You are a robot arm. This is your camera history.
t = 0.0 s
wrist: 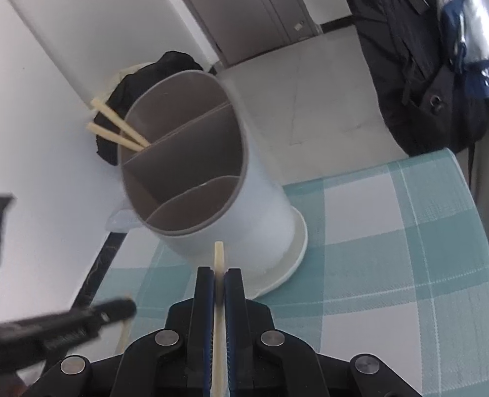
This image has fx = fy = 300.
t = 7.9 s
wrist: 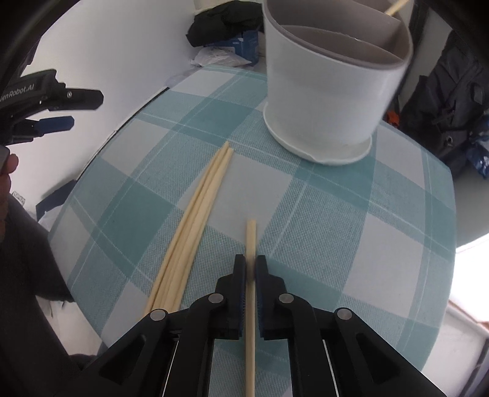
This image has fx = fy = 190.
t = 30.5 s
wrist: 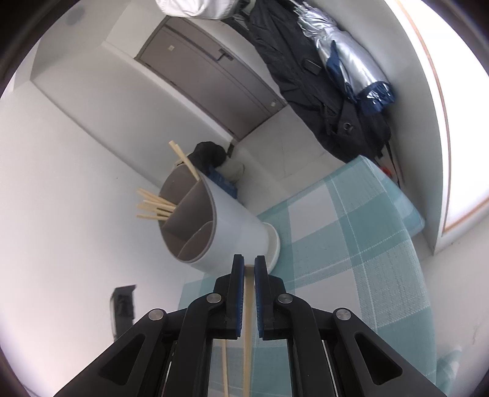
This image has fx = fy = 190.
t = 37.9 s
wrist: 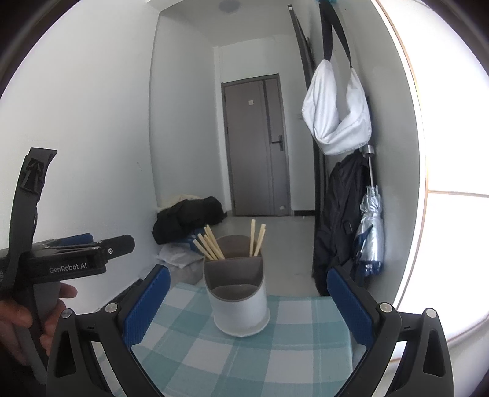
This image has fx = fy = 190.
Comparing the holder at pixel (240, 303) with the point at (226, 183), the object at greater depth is the point at (226, 183).
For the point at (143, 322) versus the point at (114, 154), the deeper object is the point at (114, 154).
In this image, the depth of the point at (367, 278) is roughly 18.0 inches.
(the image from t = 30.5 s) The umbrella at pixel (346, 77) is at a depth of 7.8 inches.
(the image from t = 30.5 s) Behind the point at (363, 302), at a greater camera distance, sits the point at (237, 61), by 60.9 inches.
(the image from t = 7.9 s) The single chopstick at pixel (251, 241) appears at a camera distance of 5.3 inches.
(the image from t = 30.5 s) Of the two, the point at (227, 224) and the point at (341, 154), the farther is the point at (341, 154).
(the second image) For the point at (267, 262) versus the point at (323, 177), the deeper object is the point at (323, 177).
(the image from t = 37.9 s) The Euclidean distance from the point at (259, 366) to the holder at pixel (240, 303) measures 4.8 inches.
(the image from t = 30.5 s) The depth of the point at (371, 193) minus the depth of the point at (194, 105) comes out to -75.3 inches.
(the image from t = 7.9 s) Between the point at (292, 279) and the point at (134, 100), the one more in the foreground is the point at (292, 279).
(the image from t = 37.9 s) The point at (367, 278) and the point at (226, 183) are 94.1 inches apart.
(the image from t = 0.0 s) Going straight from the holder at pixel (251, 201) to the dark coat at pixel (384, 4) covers 11.3 inches.
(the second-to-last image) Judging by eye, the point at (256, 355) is 7.2 inches from the camera.
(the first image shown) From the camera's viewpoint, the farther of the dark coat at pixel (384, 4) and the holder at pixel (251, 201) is the dark coat.
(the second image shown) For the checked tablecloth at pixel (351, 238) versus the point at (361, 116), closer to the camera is the point at (361, 116).
